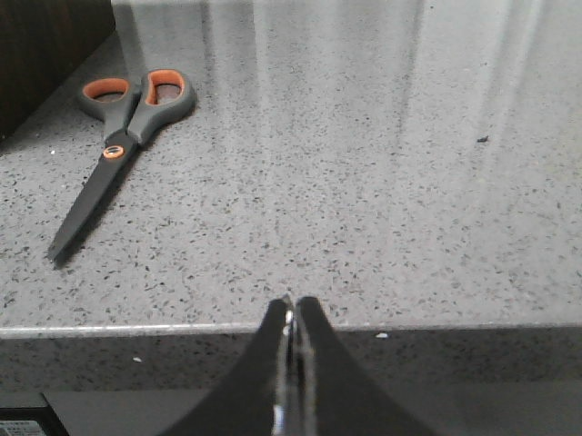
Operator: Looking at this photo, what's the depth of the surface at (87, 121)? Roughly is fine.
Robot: I'd say 29 cm.
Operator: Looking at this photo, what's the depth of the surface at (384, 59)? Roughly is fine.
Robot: I'd say 39 cm.
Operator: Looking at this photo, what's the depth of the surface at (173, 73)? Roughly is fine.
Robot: I'd say 33 cm.
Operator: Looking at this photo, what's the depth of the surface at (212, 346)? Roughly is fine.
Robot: I'd say 16 cm.
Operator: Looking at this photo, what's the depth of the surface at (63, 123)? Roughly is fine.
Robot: I'd say 29 cm.
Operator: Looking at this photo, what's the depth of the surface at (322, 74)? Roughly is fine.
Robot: I'd say 36 cm.
